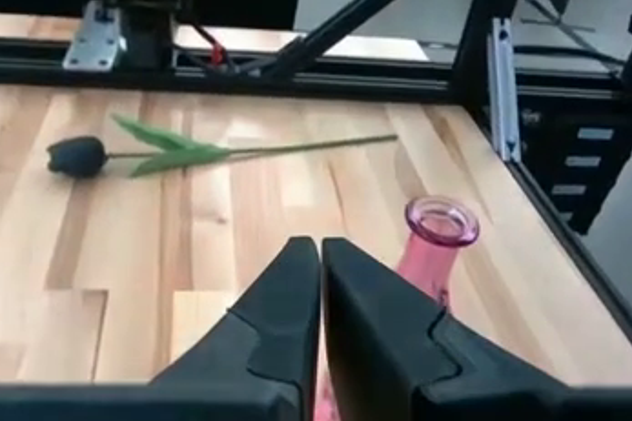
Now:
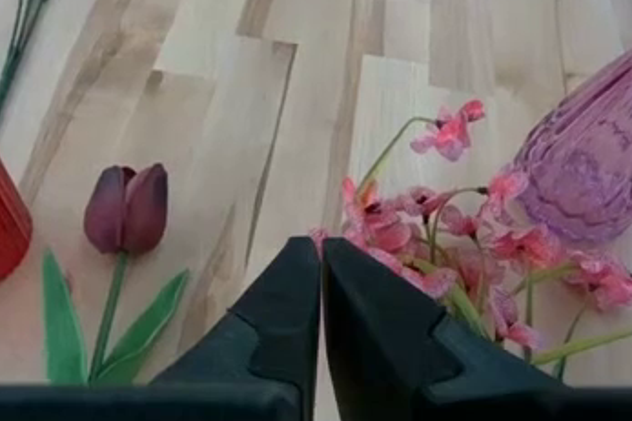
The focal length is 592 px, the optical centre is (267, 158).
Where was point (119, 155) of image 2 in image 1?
out of view
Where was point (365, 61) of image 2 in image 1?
[176, 297]
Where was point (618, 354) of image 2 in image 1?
out of view
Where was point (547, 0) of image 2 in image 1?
[334, 211]
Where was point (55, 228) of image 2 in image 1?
out of view
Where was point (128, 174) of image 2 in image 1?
out of view
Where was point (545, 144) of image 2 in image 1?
hidden
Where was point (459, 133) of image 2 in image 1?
hidden
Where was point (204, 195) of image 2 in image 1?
out of view
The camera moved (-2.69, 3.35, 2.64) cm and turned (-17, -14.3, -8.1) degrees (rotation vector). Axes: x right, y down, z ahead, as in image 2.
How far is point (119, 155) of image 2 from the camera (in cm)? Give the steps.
Same point in image 1: out of view, so can't triangulate
Depth ≈ 33.5 cm
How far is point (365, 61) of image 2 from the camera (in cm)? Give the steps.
Same point in image 1: (176, 297)
Lens distortion: small
Without the rotation = (176, 297) rotated by (17, 14.3, 8.1) degrees = (320, 115)
Disparity in y = 115 − 61 = 54 px
Pixels from centre = 115 − 158 = -43 px
Depth = (focal length × move down − pixels from centre × move ahead) / disparity = (592 × 3.35 − (-43) × 2.64) / 54 = (1983.2 − (-113.52)) / 54 = 2096.72 / 54 = 38.8 cm
